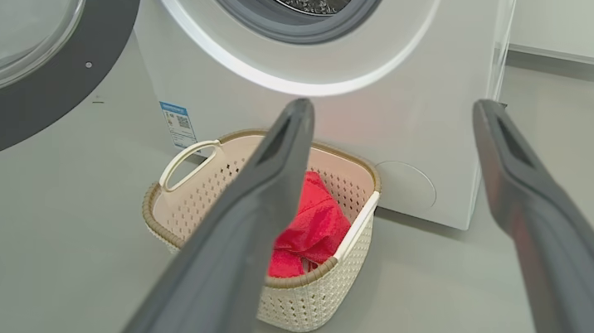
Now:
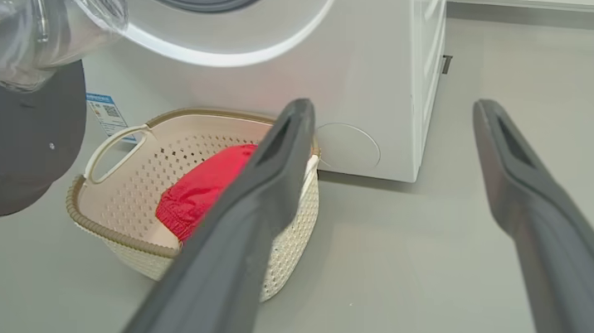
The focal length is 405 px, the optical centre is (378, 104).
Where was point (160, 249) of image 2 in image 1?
hidden
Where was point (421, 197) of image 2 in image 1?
[472, 246]
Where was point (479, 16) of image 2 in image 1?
[537, 67]
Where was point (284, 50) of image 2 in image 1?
[359, 86]
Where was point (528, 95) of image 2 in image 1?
[584, 153]
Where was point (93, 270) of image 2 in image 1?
[148, 273]
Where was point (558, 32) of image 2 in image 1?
out of view
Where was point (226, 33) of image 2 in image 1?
[304, 64]
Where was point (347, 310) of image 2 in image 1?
out of view
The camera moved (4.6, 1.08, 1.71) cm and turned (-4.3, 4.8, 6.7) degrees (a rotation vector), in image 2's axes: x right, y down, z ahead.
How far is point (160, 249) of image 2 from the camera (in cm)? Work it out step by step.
Same point in image 1: hidden, so can't triangulate
Estimated depth ≈ 44.3 cm
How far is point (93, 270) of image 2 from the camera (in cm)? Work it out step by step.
Same point in image 1: (148, 273)
Lens distortion: too large to triangulate
Estimated depth ≈ 57.5 cm
